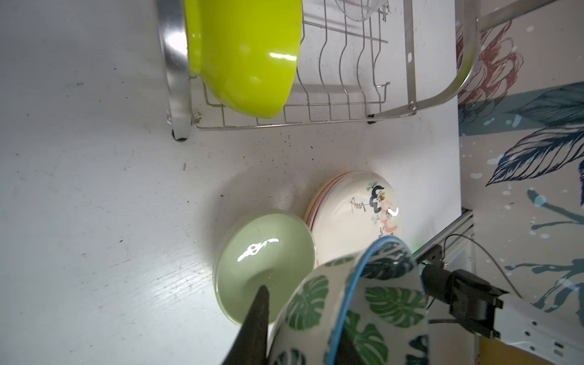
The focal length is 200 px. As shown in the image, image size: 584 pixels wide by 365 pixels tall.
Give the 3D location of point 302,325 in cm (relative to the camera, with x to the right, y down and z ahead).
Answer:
(0.4, 4.5, 6.7)

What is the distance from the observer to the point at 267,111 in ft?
0.511

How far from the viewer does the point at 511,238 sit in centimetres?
57.7

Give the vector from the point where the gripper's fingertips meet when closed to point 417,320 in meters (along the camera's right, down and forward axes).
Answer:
(0.077, 0.029, 0.029)

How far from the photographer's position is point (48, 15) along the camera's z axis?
0.552 feet

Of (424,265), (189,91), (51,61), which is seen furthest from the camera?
(424,265)

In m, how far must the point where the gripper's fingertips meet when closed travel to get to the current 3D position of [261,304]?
0.018

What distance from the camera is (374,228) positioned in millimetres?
356

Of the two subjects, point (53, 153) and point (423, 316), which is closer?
point (423, 316)

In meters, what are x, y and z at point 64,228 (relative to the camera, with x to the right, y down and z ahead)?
(-0.199, 0.042, 0.180)

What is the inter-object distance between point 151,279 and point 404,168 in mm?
467

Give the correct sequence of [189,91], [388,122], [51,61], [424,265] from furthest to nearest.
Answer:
[424,265] > [388,122] > [51,61] > [189,91]

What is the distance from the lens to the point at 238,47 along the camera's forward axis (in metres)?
0.123

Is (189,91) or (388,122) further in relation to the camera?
(388,122)

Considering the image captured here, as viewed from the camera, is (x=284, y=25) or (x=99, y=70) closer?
(x=284, y=25)

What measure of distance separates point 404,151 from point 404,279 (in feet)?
1.203

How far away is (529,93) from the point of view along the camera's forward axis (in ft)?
1.597

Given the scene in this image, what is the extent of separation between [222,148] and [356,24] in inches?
11.83

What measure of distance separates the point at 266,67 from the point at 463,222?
734 millimetres

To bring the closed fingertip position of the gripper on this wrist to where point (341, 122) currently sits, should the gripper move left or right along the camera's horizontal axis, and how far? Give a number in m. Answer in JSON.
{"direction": "right", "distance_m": 0.083}

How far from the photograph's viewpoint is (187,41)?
0.316ft

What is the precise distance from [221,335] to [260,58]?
11.54 inches

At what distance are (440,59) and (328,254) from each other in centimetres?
51.3

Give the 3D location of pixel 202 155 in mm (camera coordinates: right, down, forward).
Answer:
(-101, -24, 234)

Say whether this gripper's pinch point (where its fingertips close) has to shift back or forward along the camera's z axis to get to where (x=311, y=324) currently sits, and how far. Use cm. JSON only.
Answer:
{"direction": "back", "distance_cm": 2.9}

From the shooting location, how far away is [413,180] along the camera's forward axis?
45.9cm

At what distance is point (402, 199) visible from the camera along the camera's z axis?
44.2 cm
